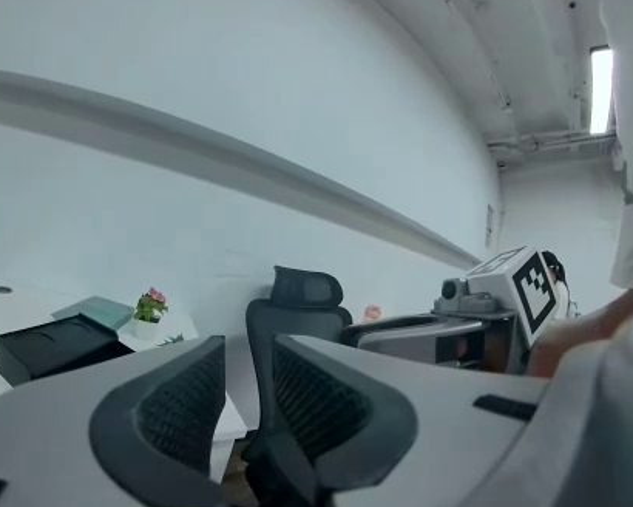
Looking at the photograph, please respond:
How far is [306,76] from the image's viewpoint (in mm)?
924

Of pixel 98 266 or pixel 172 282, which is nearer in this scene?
pixel 98 266

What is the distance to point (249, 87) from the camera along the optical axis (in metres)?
0.740

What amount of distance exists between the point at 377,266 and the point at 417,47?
207.3cm

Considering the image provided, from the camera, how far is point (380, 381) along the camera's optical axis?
7.6 centimetres

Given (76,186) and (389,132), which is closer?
(76,186)

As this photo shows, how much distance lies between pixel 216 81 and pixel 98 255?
0.787 m

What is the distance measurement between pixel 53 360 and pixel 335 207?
1.301 metres

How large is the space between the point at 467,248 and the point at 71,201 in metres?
3.296

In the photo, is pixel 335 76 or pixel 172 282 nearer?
pixel 172 282

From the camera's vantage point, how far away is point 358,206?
4.732ft

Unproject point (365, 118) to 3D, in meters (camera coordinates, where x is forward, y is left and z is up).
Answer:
(1.217, -0.306, 0.746)

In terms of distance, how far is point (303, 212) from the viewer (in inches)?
45.85

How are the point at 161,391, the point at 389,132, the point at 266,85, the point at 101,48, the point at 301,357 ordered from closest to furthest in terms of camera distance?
the point at 161,391, the point at 301,357, the point at 101,48, the point at 266,85, the point at 389,132

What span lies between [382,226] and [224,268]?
3.669ft

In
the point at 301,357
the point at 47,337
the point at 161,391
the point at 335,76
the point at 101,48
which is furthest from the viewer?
the point at 335,76

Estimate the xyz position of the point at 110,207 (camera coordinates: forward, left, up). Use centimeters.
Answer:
(59.6, 71.1, 14.8)

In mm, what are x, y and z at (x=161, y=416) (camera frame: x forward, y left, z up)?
(61, 49, -59)

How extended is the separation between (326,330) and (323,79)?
3.869 ft

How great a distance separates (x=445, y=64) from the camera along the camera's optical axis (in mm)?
1982

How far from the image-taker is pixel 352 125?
114.8 centimetres

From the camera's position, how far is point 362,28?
1203 millimetres

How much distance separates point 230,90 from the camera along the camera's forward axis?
2.272 ft
